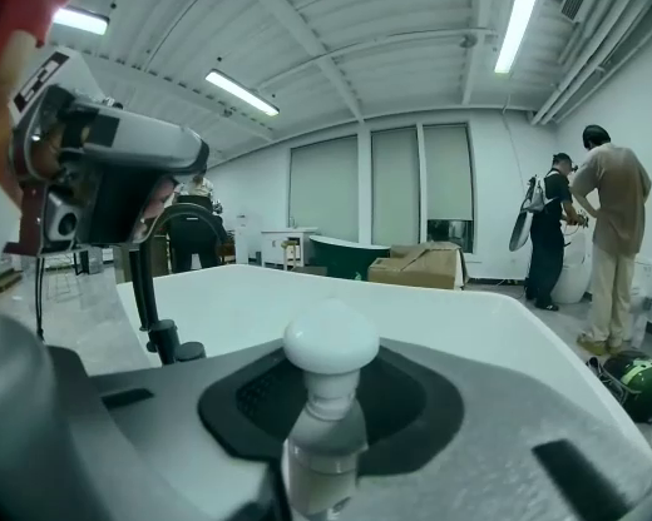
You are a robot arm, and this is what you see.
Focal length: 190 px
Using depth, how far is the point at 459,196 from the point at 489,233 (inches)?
They're about 29.2 in apart.
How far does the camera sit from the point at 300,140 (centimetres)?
About 356.0 cm.
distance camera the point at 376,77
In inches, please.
About 74.7 in from the camera.
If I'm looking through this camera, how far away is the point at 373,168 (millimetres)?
Roughly 3030 mm.
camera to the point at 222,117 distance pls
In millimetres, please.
I'd estimate 2366 mm.
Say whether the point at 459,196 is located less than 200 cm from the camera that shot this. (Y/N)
N
